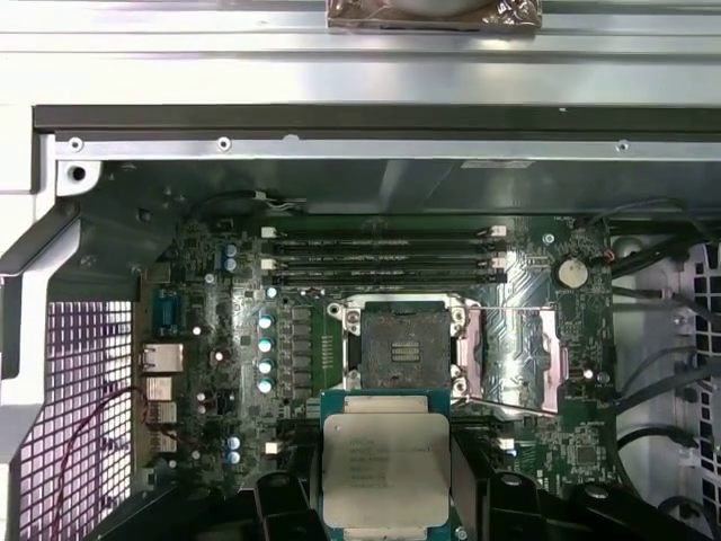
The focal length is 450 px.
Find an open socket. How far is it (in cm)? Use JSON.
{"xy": [404, 351], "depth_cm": 29.6}
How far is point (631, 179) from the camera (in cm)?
19.7
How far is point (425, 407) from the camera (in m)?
0.156
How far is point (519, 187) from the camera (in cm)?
23.3
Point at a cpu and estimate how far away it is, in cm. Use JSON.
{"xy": [385, 467], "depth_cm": 15.0}
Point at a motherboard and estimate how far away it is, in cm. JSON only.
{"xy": [227, 339], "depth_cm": 29.6}
